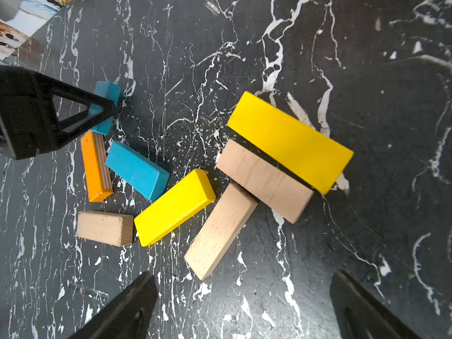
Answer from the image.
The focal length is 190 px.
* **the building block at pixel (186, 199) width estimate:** 0.033m
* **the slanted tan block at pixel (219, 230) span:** 0.077m
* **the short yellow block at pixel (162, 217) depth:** 0.180m
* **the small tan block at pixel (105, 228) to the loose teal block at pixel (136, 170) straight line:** 0.077m
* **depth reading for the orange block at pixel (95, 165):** 0.240m
